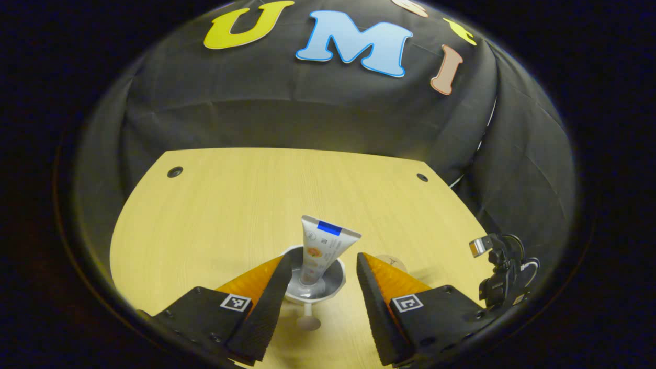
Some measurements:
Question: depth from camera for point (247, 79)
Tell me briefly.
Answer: That's 39.5cm.

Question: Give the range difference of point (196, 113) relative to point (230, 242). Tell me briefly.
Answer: Point (196, 113) is 16.0cm farther back.

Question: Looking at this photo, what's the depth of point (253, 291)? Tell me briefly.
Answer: It's 7.5cm away.

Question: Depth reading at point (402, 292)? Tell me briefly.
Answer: Looks like 7.4cm.

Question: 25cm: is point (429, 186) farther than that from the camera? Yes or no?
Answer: Yes.

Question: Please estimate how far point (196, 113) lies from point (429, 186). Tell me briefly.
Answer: Around 96.3cm, point to point.

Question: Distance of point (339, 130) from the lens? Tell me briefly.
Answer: Depth: 59.7cm.

